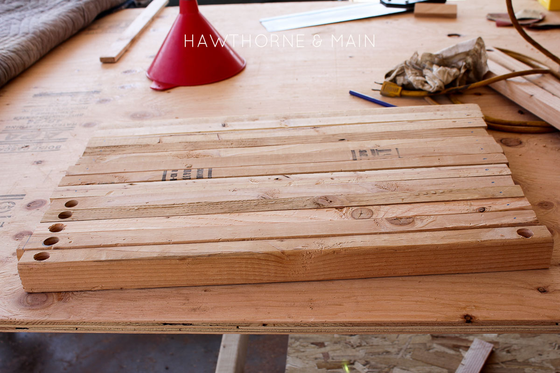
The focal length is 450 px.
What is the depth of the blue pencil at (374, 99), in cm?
125.6
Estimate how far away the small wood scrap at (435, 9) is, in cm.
181.7
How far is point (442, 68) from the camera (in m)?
1.283
